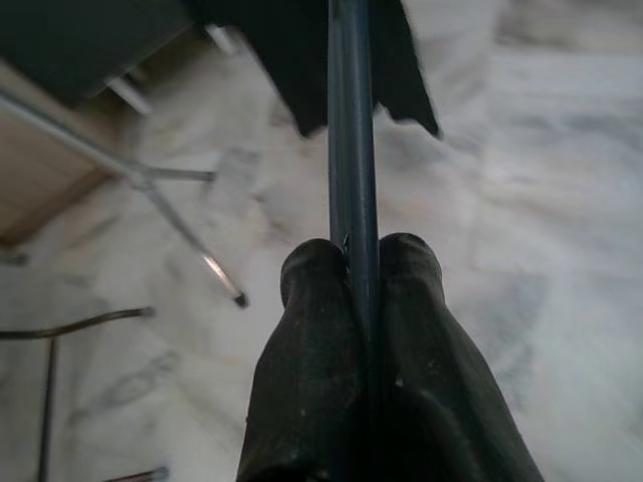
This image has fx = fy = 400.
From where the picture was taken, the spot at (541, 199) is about 787 millimetres away.
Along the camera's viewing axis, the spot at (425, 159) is 912 millimetres out.
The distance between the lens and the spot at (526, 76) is 886 millimetres.
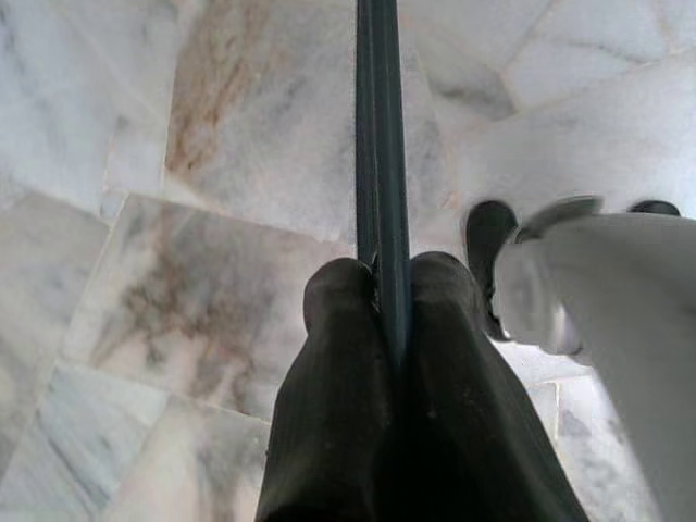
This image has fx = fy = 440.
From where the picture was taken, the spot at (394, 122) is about 81 millimetres away.
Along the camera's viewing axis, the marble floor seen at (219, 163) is 648 millimetres out.
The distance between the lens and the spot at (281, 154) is 632 millimetres.
